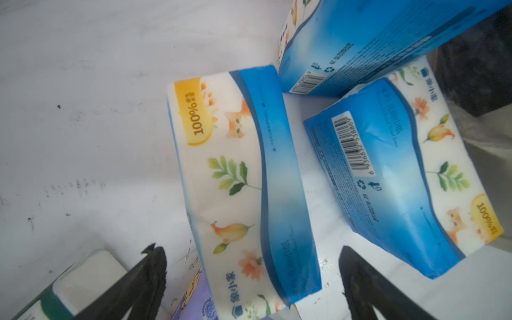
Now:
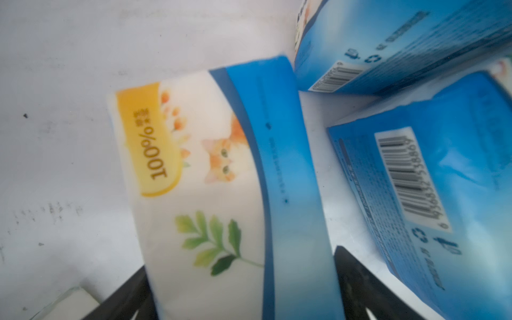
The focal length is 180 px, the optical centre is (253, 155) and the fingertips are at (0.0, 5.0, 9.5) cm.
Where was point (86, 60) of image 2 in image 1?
[112, 63]
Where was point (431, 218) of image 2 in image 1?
[365, 169]
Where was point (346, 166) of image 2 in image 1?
[317, 148]
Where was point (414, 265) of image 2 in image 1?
[362, 211]
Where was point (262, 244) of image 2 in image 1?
[260, 175]
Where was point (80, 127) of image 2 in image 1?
[106, 116]
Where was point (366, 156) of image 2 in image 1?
[328, 135]
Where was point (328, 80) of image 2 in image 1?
[302, 84]
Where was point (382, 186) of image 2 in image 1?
[339, 155]
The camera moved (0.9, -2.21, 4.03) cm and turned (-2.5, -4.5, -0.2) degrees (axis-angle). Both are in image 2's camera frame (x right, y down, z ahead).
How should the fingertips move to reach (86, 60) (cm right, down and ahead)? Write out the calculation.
In image 1: (112, 63)
Lens distortion: small
With the camera's turn undone = (112, 63) rotated by (2.5, 4.5, 0.2) degrees = (131, 58)
Disparity in x = 131 − 86 = 45 px
Pixels from centre = 131 − 253 = -122 px
Depth = (focal length × move right − pixels from centre × move ahead) / disparity = (180 × 0.9 − (-122) × 4.03) / 45 = (162 − (-491.66)) / 45 = 653.66 / 45 = 14.5 cm
Right of the camera ≈ -13.5 cm
Down from the camera ≈ -7.2 cm
From the fingertips = (right, down, depth) − fingertips = (-13.5, -7.2, 14.5) − (0.0, 5.0, 9.5) = (-13.5, -12.2, 5.0) cm
Would closing now pinch that exact spot? no
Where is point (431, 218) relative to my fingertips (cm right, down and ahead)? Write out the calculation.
In image 1: (365, 169)
Lens distortion: small
With the camera's turn undone = (365, 169) rotated by (2.5, 4.5, 0.2) degrees = (385, 162)
Disparity in y = 162 − 218 = -56 px
Pixels from centre = 162 − 155 = 7 px
Depth = (focal length × move down − pixels from centre × move ahead) / disparity = (180 × (-2.21) − 7 × 4.03) / (-56) = (-397.8 − 28.21) / (-56) = -426.01 / (-56) = 7.6 cm
Right of the camera ≈ 7.5 cm
Down from the camera ≈ 2.5 cm
From the fingertips = (right, down, depth) − fingertips = (7.5, 2.5, 7.6) − (0.0, 5.0, 9.5) = (7.5, -2.5, -1.9) cm
Would closing now pinch that exact spot? no
